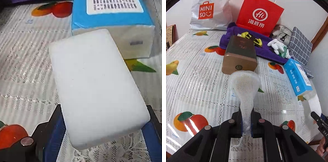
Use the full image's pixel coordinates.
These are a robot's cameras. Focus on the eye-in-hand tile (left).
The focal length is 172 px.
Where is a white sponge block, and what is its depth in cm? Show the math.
Location: (98, 87)
Edges: (58, 99), (131, 75)
Apparent span = √((131 − 58)² + (99 − 75)²) = 77 px
Physical span ≈ 4.9 cm
Distance from the camera = focal length × physical span ÷ apparent span = 172 × 4.9 ÷ 77 = 10.9 cm
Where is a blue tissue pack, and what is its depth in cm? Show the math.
Location: (110, 1)
Edges: (72, 11), (150, 16)
Apparent span = √((150 − 72)² + (16 − 11)²) = 78 px
Physical span ≈ 8.8 cm
Distance from the camera = focal length × physical span ÷ apparent span = 172 × 8.8 ÷ 78 = 19.4 cm
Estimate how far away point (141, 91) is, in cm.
18.2
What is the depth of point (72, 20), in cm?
17.7
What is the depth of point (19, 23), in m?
0.274
